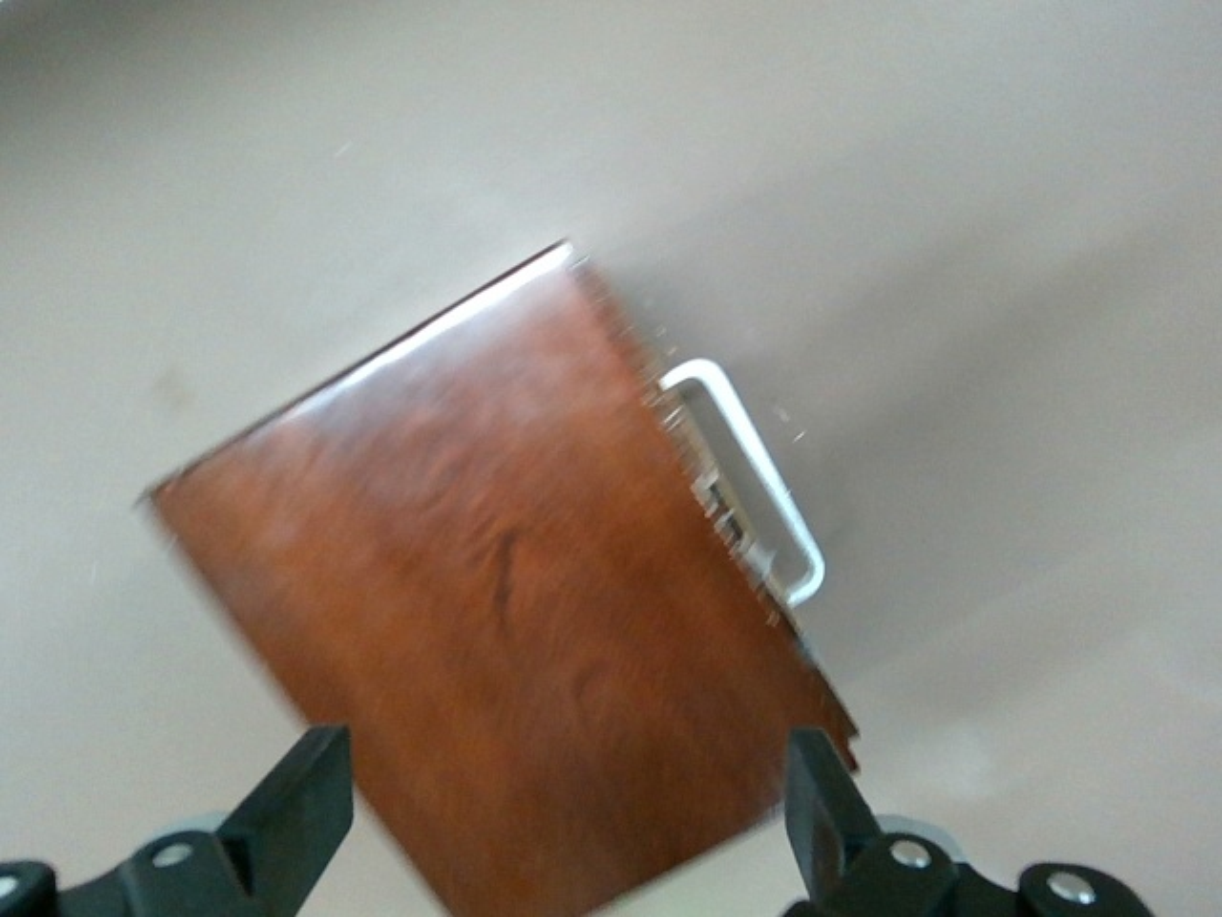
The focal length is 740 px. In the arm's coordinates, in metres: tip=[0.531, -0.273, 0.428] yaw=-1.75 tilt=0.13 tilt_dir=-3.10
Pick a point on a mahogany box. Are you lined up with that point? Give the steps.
Mahogany box: at (497, 612)
Where the gripper would land: (584, 492)
Error right in the image ~ -0.049 m
Error up in the image ~ -0.065 m
Image right, in the arm's axes = (cos(yaw), sin(yaw)) = (cos(-1.75), sin(-1.75)) = (-0.178, -0.984)
Image up, in the arm's axes = (-sin(yaw), cos(yaw)) = (0.984, -0.178)
Move = error right * image right + error up * image up = -0.049 * (-0.178, -0.984) + (-0.065) * (0.984, -0.178) = (-0.055, 0.060) m
Target = tip + move = (0.531, -0.273) + (-0.055, 0.060) = (0.476, -0.213) m
Length of the move = sqrt((-0.055)**2 + 0.060**2) = 0.081 m
Lined up (within 0.02 m)? 0.081 >= 0.02, so no
